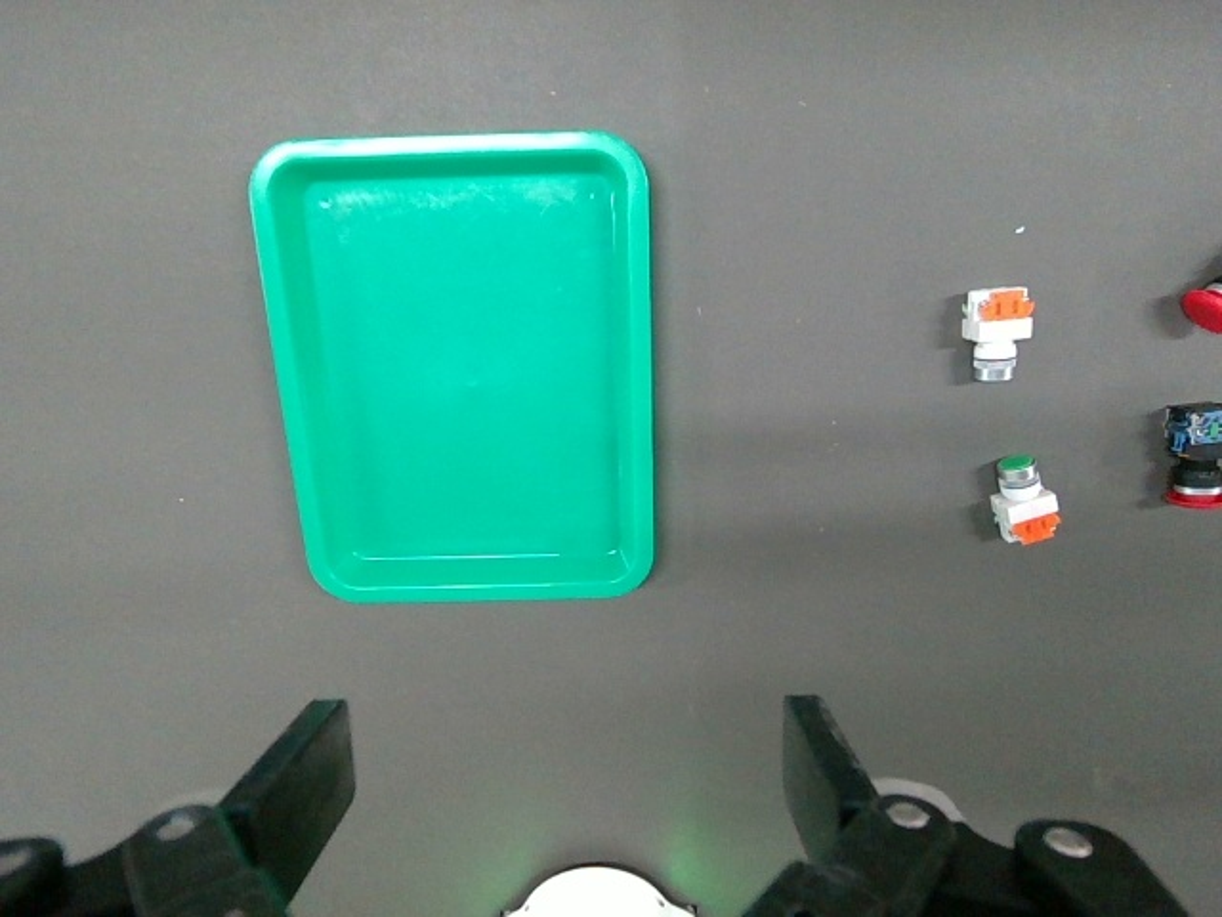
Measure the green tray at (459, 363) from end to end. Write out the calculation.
True span: about 33.5 cm
Endpoints: (447, 135), (463, 601)
Span in pixels = sqrt((463 - 447)^2 + (601 - 135)^2) = 466 px
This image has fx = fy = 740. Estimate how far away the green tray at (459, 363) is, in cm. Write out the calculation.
Distance from the camera = focal length * true span / span in pixels = 740 * 33.5 / 466 = 53.2 cm
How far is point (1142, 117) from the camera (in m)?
0.496
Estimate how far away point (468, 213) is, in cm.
51.3
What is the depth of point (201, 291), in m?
0.530
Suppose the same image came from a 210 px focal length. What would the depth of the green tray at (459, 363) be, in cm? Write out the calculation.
Distance from the camera = focal length * true span / span in pixels = 210 * 33.5 / 466 = 15.1 cm
